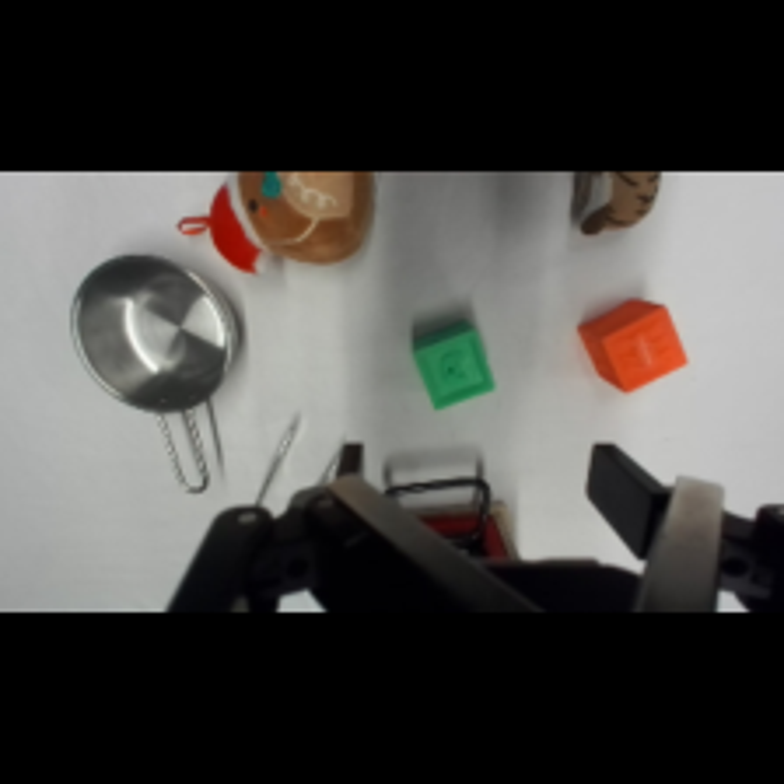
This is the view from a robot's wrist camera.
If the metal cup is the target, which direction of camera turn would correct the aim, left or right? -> left
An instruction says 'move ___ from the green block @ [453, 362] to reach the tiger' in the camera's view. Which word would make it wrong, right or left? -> left
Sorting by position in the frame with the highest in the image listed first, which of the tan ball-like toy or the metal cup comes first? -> the tan ball-like toy
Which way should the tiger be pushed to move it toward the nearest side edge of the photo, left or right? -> right
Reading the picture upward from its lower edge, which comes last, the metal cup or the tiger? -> the tiger
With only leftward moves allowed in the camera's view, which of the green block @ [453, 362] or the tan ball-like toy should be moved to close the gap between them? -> the green block
